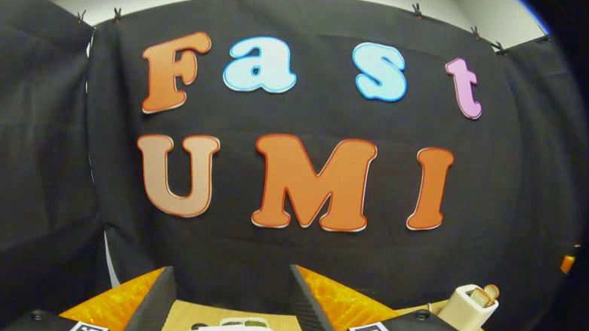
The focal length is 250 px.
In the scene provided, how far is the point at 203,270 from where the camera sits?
29.25 inches

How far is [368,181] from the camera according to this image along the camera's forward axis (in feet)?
2.35

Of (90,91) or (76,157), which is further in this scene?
(90,91)

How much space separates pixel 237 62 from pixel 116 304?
796 millimetres

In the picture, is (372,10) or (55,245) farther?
(372,10)

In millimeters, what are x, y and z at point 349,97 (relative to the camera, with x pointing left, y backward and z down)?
(-180, -715, -236)

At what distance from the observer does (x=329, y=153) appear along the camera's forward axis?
0.72 m

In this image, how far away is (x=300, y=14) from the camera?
71.2 centimetres

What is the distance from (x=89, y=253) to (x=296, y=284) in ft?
3.05

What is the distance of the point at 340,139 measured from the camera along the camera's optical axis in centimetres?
71.7

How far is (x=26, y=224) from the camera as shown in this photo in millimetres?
336

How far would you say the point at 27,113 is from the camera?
0.38 m

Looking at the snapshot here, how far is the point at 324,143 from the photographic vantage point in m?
0.72

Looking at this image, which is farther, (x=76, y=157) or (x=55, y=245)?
(x=76, y=157)

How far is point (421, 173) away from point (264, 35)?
0.72 meters

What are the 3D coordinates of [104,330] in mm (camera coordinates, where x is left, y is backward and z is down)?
(65, -49, 73)

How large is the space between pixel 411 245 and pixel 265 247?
19.68 inches
